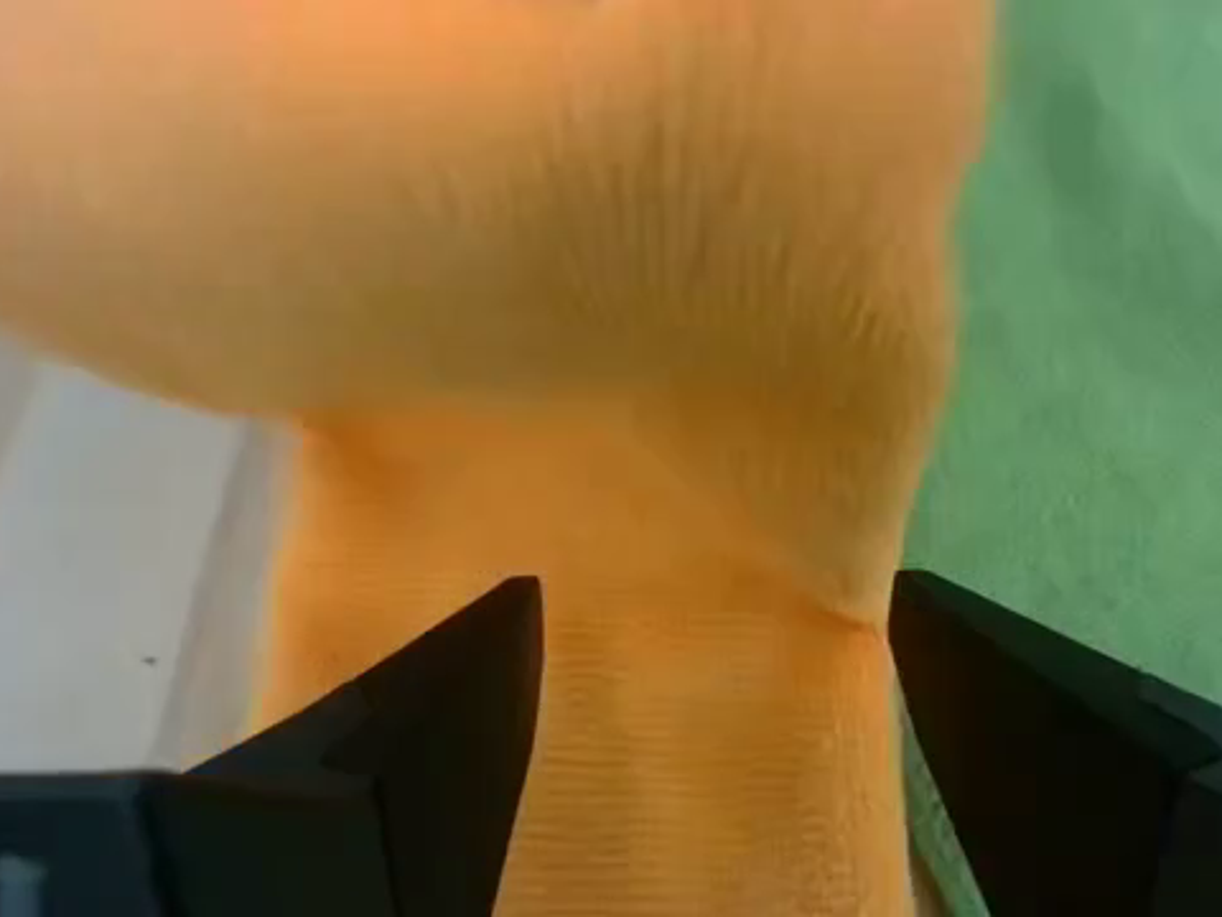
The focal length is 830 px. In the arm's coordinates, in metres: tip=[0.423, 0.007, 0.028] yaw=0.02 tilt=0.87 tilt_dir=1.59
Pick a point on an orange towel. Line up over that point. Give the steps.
Orange towel: at (703, 739)
Going straight down, the gripper lands at: (700, 663)
Error right in the picture ≈ 0.000 m
Error up in the picture ≈ -0.011 m
Picture right, in the arm's axes = (cos(yaw), sin(yaw)) = (cos(0.02), sin(0.02)) = (1.000, 0.020)
Picture up, in the arm's axes = (-sin(yaw), cos(yaw)) = (-0.020, 1.000)
Move = error right · picture right + error up · picture up = 0.000 · (1.000, 0.020) + (-0.011) · (-0.020, 1.000) = (0.000, -0.011) m
Target = tip + move = (0.423, 0.007) + (0.000, -0.011) = (0.423, -0.004) m
Length of the move = √(0.000² + (-0.011)²) = 0.011 m
Lined up already (within 0.02 m)? 0.011 < 0.02, so yes
